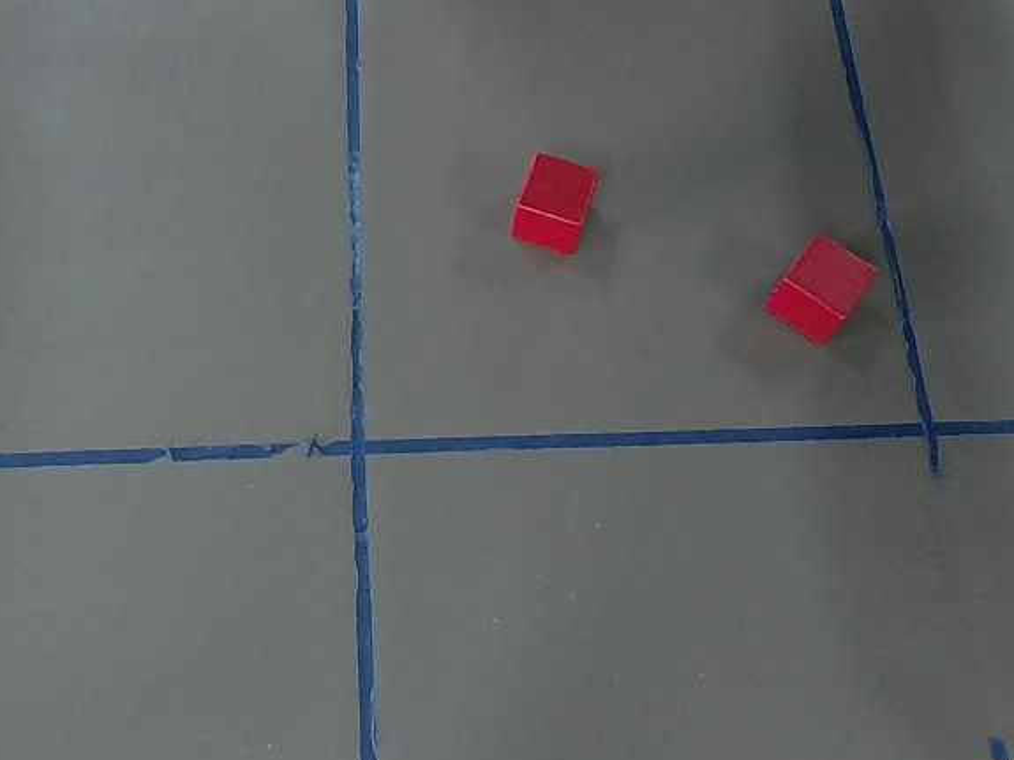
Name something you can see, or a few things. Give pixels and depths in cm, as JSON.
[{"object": "red block", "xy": [554, 205], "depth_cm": 86.3}]
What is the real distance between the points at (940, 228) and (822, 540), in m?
0.27
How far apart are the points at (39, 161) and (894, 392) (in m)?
0.65
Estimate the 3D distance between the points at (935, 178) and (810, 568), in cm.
33.4
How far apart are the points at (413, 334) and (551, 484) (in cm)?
14.6
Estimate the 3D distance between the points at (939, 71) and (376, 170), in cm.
46.4
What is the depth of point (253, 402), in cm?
84.5
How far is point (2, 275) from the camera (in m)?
0.88
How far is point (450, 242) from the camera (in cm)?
90.4
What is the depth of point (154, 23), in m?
0.97
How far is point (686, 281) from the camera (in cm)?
90.0
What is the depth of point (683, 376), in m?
0.87
